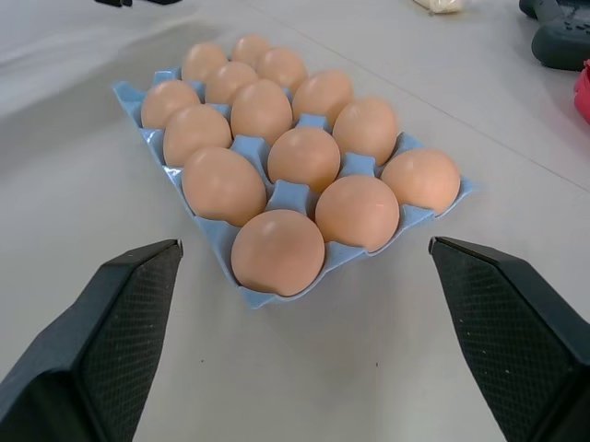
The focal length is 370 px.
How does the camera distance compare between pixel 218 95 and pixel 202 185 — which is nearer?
pixel 202 185

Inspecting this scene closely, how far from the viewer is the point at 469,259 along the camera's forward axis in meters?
0.084

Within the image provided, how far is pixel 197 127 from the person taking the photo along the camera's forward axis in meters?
0.212

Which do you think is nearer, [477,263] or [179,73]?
[477,263]

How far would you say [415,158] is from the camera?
19.5 cm

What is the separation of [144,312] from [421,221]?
147mm

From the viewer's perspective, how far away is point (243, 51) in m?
0.288

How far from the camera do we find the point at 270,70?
269 millimetres

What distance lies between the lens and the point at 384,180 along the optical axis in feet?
0.649

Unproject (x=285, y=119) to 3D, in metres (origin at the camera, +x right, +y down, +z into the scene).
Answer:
(-0.003, -0.064, 0.232)

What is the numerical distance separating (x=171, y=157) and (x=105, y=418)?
0.173 metres

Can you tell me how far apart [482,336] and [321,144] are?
0.464ft

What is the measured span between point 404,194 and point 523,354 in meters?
0.133

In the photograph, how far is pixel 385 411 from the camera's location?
140 millimetres

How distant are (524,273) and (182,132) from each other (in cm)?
18.7

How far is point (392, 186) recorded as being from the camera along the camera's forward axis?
19.4 cm

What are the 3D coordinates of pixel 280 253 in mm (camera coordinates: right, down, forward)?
(-4, 14, 153)

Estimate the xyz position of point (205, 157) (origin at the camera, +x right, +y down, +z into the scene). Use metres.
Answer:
(-0.044, -0.033, 0.190)

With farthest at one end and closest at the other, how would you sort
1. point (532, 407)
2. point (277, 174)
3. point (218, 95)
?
point (218, 95), point (277, 174), point (532, 407)

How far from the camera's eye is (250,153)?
211 mm

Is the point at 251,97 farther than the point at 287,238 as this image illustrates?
Yes

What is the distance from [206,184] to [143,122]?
9.2 cm

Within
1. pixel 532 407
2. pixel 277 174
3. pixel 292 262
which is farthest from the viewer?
pixel 277 174
